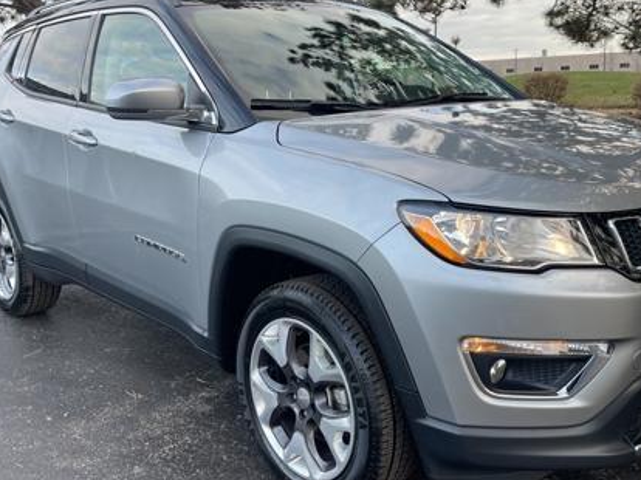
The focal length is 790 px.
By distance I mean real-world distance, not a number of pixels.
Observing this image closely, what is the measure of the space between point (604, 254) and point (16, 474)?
240 cm

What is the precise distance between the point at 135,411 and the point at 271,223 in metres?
1.50

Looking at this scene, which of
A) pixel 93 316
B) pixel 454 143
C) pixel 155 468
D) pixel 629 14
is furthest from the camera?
pixel 629 14

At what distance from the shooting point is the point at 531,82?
1945 centimetres

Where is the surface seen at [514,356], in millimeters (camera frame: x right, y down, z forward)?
(541, 326, 2157)

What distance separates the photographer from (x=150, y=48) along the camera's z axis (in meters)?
3.54

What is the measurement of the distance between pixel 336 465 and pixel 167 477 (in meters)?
0.79

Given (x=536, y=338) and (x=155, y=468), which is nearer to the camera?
(x=536, y=338)

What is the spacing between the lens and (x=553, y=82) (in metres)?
18.8

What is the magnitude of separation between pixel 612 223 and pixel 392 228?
24.9 inches

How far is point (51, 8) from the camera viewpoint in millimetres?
4664

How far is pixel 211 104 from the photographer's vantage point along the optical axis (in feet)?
10.2

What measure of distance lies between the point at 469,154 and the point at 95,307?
356 cm

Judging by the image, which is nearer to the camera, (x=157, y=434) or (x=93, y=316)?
(x=157, y=434)

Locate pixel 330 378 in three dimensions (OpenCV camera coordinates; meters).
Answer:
(0.03, 0.47, 2.65)

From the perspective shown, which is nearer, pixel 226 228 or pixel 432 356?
pixel 432 356

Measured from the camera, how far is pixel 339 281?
8.49 feet

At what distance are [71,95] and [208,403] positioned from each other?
1.70m

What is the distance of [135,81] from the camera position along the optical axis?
122 inches

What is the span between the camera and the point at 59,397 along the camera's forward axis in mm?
3924

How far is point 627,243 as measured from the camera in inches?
86.9

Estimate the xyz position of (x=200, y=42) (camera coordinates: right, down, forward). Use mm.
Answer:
(-484, -802, 3274)

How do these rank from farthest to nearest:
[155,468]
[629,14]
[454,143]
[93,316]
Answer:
[629,14], [93,316], [155,468], [454,143]
